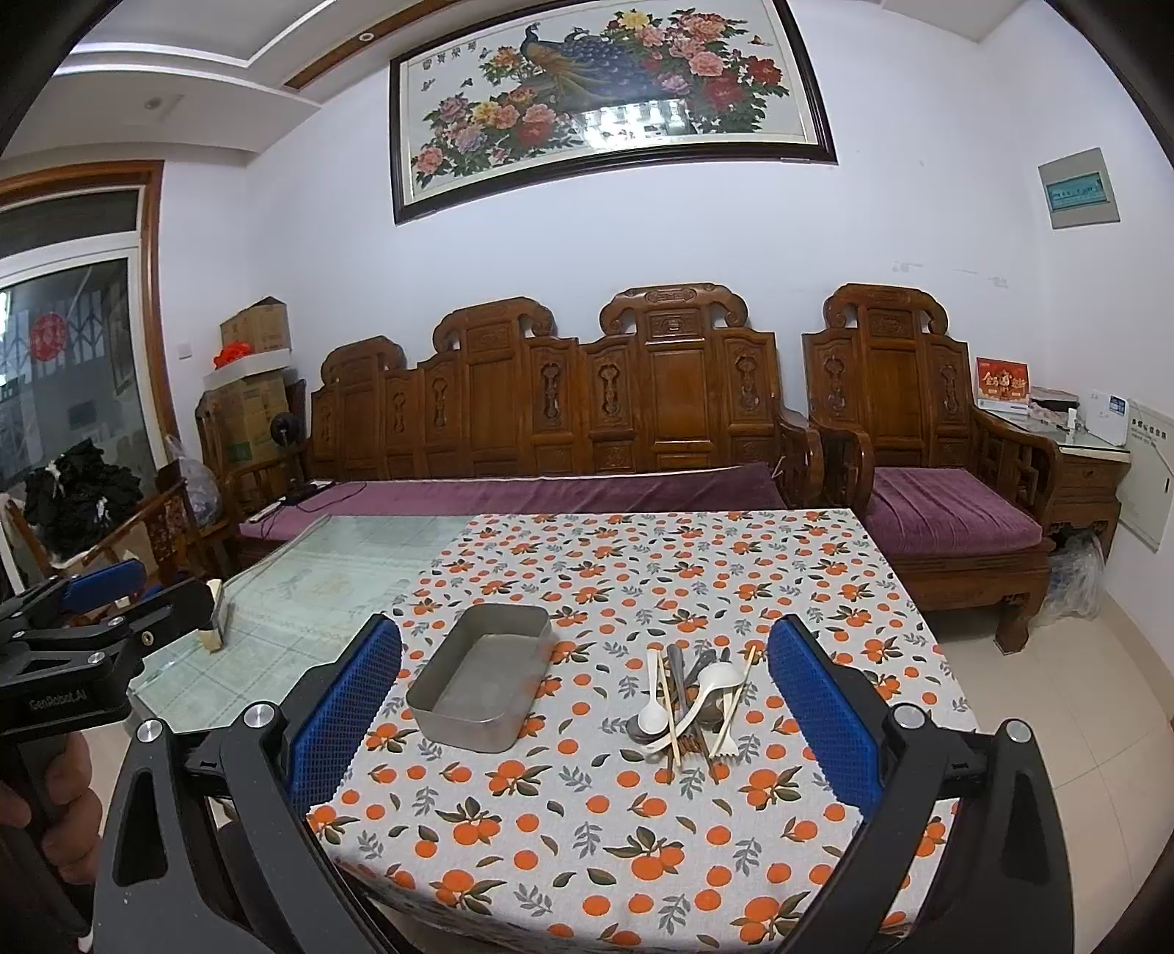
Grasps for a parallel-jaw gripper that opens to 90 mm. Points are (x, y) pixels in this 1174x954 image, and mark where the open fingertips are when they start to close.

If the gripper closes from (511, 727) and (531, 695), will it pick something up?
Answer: No

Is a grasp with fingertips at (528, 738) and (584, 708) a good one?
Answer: No

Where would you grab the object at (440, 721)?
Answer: [[503, 700], [539, 723]]

